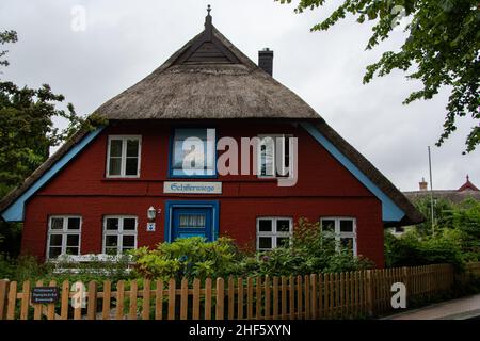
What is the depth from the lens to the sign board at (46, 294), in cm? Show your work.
Edges: (31, 294), (59, 295)
Actual size parallel to the image plane ≈ 36.5 cm
Apparent size = √((59 - 31)² + (295 - 294)²) = 28 px
Focal length ≈ 460 px
Depth = focal length × actual size / apparent size = 460 × 36.5 / 28 = 599.6 cm
